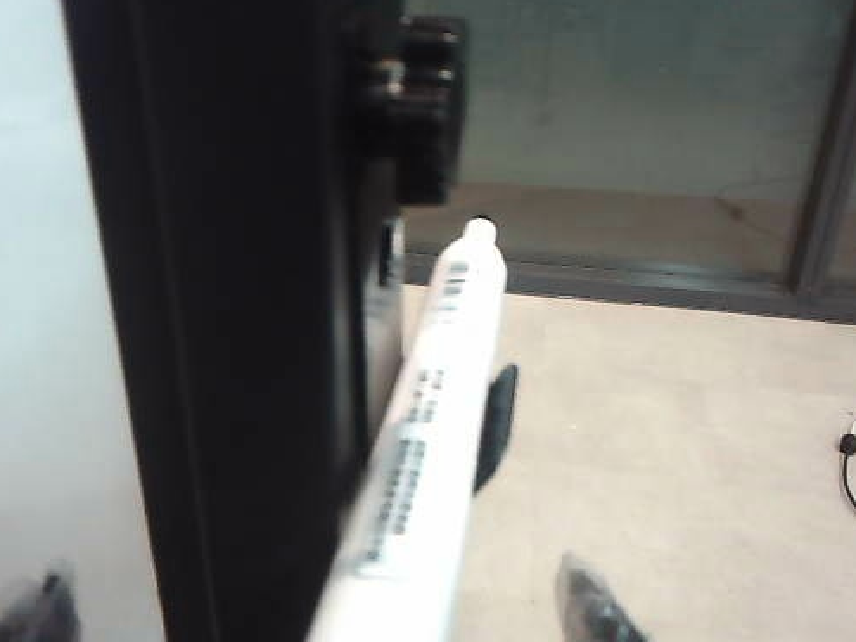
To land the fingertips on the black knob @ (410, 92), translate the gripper 1 cm to the right, 5 cm up and 2 cm forward.
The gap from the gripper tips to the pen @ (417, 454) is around 2 cm.
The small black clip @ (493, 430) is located 4 cm from the end effector's fingertips.
